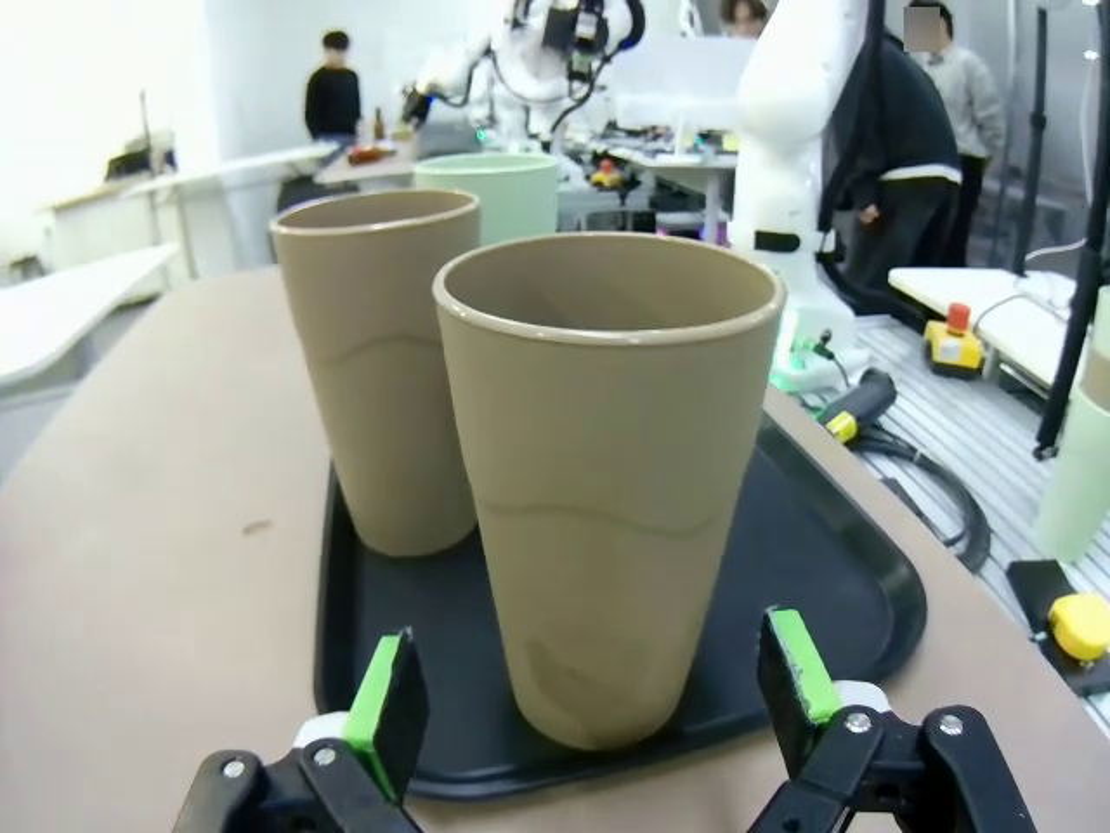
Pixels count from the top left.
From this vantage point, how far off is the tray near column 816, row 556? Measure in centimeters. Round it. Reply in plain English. The distance from the camera to the tray near column 816, row 556 is 29 cm.
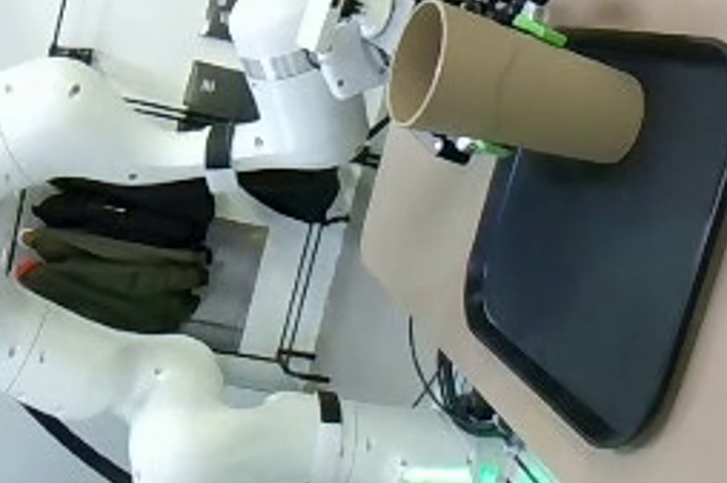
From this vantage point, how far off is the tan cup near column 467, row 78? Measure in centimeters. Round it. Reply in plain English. The distance from the camera to the tan cup near column 467, row 78 is 63 cm.
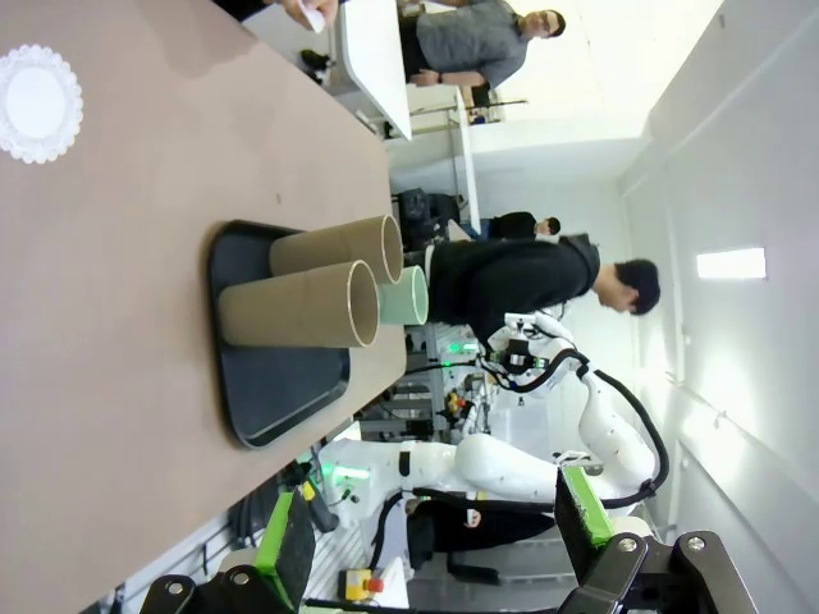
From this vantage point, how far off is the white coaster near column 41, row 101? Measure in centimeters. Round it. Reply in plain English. The distance from the camera to the white coaster near column 41, row 101 is 25 cm.
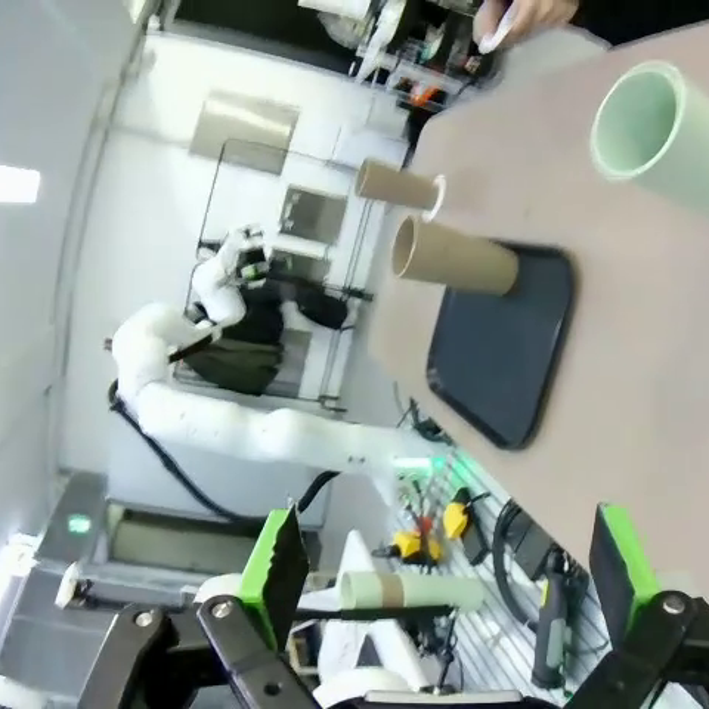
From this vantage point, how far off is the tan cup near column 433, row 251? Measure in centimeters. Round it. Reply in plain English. The distance from the camera to the tan cup near column 433, row 251 is 65 cm.
